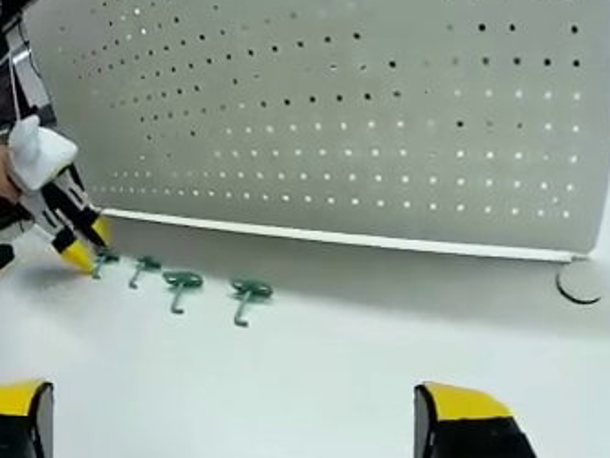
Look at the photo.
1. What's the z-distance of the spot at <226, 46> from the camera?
337 millimetres
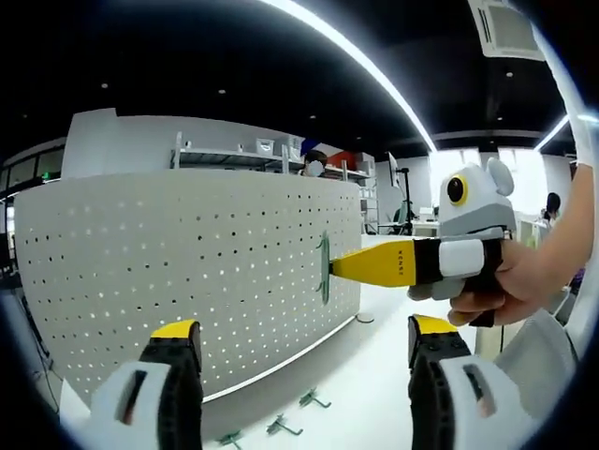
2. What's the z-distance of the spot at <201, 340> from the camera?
229 millimetres
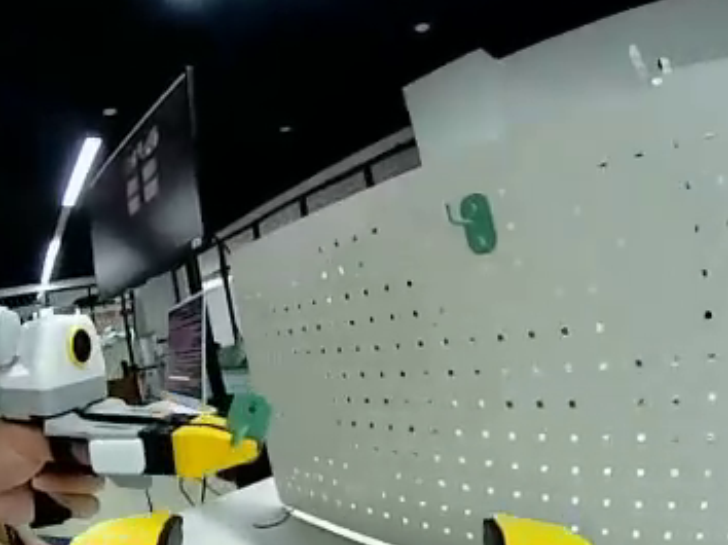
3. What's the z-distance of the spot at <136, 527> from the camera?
87 millimetres
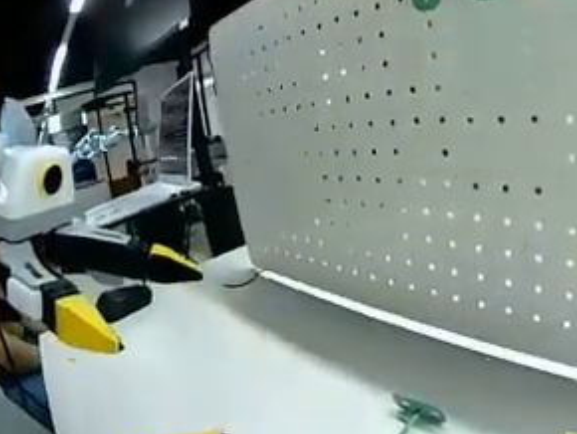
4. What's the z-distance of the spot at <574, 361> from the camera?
257 millimetres
